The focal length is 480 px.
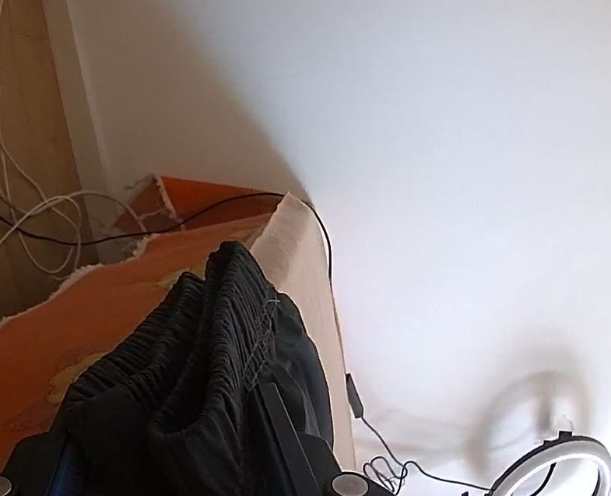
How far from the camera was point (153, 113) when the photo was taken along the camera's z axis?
26.16 inches

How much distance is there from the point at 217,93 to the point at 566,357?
2.151 feet

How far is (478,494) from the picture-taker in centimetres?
68.9

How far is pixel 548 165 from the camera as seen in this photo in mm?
618

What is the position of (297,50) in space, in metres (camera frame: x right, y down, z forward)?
(0.000, -0.265, 0.622)

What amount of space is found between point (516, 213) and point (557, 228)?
0.233 ft

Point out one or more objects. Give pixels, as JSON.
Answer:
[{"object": "gathered elastic waistband", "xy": [216, 347]}]

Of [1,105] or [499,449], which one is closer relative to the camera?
[1,105]

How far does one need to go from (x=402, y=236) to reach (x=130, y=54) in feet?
1.54

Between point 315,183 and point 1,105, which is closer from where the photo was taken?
point 1,105

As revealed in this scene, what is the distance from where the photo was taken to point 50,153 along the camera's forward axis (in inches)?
23.32

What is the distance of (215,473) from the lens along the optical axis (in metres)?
0.08

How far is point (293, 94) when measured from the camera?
0.64 metres

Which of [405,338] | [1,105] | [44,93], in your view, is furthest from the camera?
[405,338]

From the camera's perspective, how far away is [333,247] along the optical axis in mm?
682

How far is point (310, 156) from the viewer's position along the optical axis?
656 millimetres

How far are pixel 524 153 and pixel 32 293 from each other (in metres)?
0.67

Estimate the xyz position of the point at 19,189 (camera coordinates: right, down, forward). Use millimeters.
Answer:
(-343, -77, 516)
